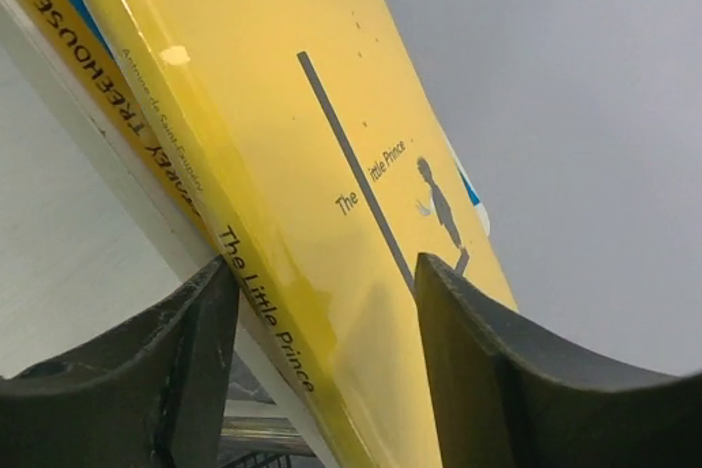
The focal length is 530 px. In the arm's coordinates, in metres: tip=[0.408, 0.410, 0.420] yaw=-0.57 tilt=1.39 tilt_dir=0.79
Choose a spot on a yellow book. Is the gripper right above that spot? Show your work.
Yellow book: at (248, 27)
Where the gripper would land: (326, 266)
Gap right in the picture ≈ -0.037 m
Gap up in the picture ≈ 0.059 m
Picture right, in the arm's axes = (cos(yaw), sin(yaw)) = (cos(-0.57), sin(-0.57)) = (0.842, -0.540)
Picture up, in the arm's axes = (-sin(yaw), cos(yaw)) = (0.540, 0.842)
Move = gap right × picture right + gap up × picture up = -0.037 × (0.842, -0.540) + 0.059 × (0.540, 0.842) = (0.001, 0.070) m
Target = tip + move = (0.408, 0.410) + (0.001, 0.070) = (0.409, 0.480) m
Length of the move = √(0.001² + 0.070²) = 0.070 m
Lined up (within 0.02 m)? 0.070 ≥ 0.02, so no
